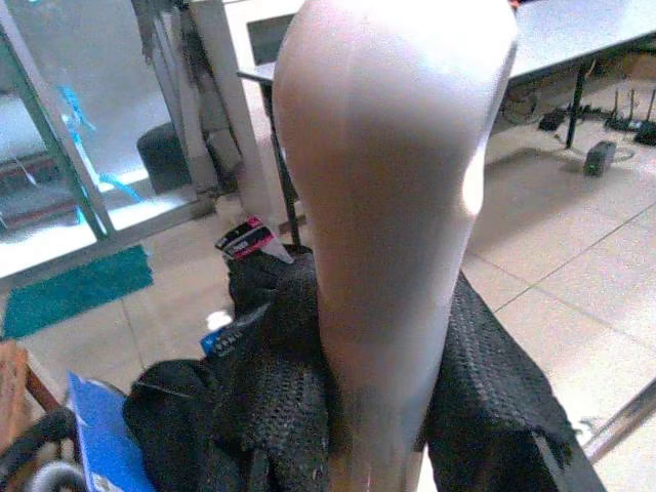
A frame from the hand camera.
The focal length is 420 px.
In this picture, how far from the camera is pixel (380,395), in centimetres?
6.0 centimetres
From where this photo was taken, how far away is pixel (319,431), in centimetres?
6.2 centimetres
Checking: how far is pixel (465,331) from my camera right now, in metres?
0.069 metres
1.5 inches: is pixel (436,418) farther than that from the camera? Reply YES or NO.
YES
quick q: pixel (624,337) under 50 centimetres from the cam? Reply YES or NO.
NO
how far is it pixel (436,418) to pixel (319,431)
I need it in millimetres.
20 millimetres
